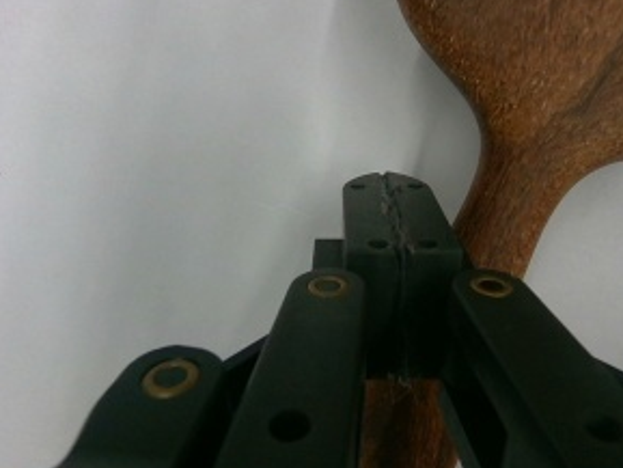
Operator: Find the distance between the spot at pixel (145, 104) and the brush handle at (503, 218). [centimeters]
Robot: About 9.1 centimeters, straight-line.
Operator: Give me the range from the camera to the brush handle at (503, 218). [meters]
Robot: The depth is 0.093 meters.
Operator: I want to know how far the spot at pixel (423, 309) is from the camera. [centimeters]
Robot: I'd estimate 8.2 centimeters.
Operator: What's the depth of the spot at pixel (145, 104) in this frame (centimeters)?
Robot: Roughly 12.1 centimeters from the viewpoint.
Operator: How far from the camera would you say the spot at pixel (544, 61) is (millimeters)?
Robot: Estimated at 85 millimeters.
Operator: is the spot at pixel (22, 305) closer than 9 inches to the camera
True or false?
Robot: True.
